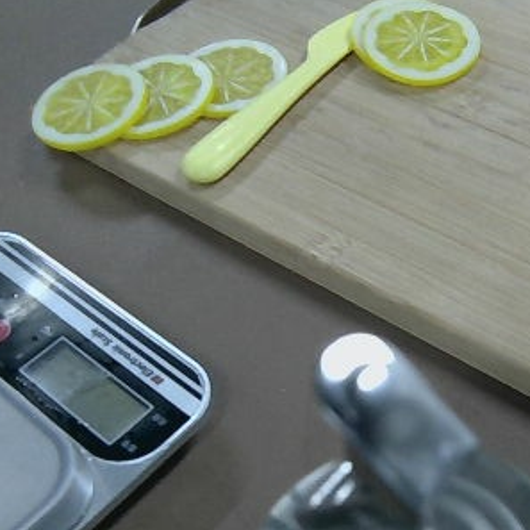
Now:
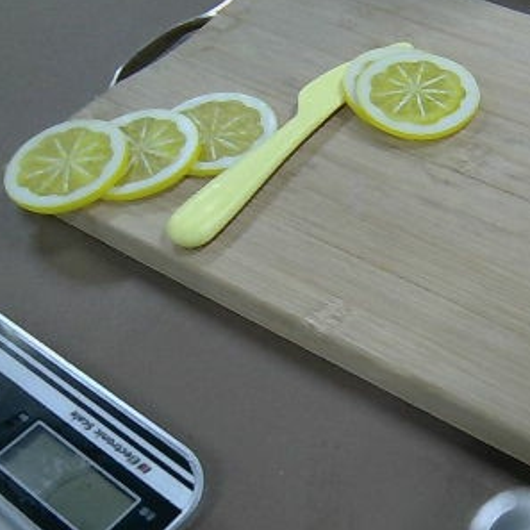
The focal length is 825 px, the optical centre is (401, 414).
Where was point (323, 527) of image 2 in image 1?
[320, 438]
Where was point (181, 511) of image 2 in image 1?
[190, 417]
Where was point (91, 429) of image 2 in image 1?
[110, 344]
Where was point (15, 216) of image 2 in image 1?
[41, 154]
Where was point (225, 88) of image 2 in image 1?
[240, 35]
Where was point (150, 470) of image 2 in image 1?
[163, 381]
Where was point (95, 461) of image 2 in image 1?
[113, 373]
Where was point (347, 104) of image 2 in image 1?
[354, 51]
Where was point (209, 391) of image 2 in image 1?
[219, 316]
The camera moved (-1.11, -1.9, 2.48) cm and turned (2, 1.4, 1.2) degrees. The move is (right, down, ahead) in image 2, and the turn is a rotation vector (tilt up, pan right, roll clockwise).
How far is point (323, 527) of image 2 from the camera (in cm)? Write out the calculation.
Same point in image 1: (320, 438)
Lens distortion: small
Corrected for the turn = (320, 438) rotated by (-2, -1.4, -1.2) degrees = (300, 469)
Parallax in y = 469 - 527 = -58 px
Pixels from centre = 469 - 414 = 55 px
Depth = (focal length * move down - pixels from centre * move ahead) / parallax = (825 * (-1.9) - 55 * 2.48) / (-58) = (-1567.5 - 136.4) / (-58) = -1703.9 / (-58) = 29.4 cm
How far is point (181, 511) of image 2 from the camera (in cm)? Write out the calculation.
Same point in image 1: (190, 417)
Lens distortion: small
Corrected for the turn = (190, 417) rotated by (-2, -1.4, -1.2) degrees = (169, 451)
Parallax in y = 451 - 511 = -60 px
Pixels from centre = 451 - 414 = 37 px
Depth = (focal length * move down - pixels from centre * move ahead) / parallax = (825 * (-1.9) - 37 * 2.48) / (-60) = (-1567.5 - 91.76) / (-60) = -1659.26 / (-60) = 27.7 cm
